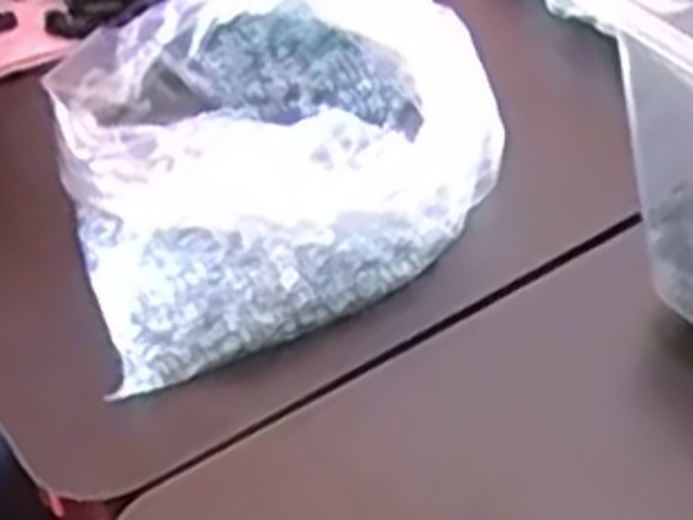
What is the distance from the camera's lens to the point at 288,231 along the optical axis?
539mm

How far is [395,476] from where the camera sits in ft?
1.581

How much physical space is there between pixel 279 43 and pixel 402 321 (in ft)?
0.619

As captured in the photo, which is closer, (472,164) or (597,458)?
(597,458)

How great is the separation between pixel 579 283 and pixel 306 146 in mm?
121

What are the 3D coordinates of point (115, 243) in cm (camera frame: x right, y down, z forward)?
(-9.1, -0.7, 56.0)

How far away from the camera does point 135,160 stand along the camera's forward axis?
0.582 meters

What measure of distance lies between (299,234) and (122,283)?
71 millimetres

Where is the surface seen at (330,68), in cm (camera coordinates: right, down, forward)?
(-0.7, -9.0, 66.2)

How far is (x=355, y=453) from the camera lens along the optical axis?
491 mm

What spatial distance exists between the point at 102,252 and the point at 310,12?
17.9cm

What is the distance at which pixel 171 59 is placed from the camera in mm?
662

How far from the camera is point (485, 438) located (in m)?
0.498

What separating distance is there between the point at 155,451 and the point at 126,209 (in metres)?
0.112

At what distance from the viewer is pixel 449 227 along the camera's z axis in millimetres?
569

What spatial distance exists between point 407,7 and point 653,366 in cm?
20.7

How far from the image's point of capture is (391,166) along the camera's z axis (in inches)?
21.57

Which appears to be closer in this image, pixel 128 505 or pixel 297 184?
pixel 128 505

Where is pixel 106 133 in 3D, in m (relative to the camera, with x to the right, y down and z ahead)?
(-0.099, -0.053, 0.588)

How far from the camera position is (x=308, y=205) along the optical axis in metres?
0.539
